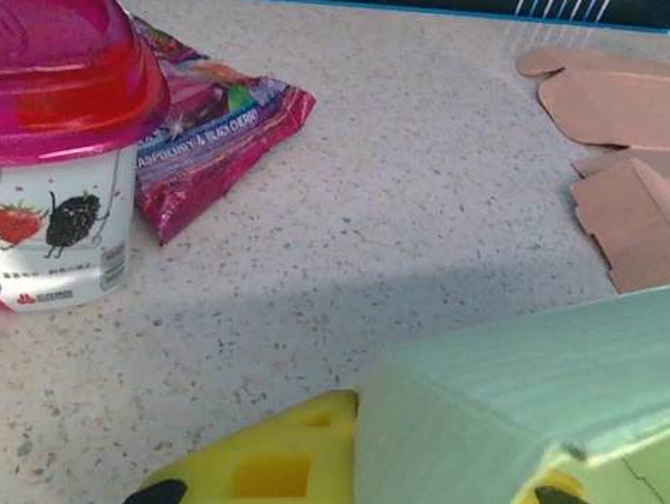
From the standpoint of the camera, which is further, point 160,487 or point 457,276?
point 457,276

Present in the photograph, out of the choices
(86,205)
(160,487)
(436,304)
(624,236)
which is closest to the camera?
(160,487)

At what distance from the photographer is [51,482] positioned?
0.184 m

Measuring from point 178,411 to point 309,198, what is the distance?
133mm

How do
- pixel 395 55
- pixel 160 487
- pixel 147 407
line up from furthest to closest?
pixel 395 55
pixel 147 407
pixel 160 487

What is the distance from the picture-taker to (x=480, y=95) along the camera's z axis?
41.1 centimetres

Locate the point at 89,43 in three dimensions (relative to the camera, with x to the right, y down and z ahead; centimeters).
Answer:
(-7.2, -6.1, 16.0)

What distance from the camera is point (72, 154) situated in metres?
0.152

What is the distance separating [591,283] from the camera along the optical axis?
296mm

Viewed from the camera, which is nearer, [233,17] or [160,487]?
[160,487]

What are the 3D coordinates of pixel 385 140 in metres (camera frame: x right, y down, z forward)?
(0.033, -0.071, 0.347)

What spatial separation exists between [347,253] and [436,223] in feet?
0.195

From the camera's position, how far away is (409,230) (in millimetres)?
295

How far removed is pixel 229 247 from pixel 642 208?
0.232m

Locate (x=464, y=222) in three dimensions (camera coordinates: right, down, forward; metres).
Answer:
(0.074, -0.017, 0.309)

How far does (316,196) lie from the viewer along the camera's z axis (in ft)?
0.982

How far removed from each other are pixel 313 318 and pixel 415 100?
20.8 centimetres

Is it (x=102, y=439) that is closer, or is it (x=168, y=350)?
(x=102, y=439)

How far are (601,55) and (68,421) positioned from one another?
1.630 feet

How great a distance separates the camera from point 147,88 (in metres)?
0.168

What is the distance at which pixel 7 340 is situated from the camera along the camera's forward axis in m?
0.213

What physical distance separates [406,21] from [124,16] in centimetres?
34.9

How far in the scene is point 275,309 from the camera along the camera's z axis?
245 millimetres
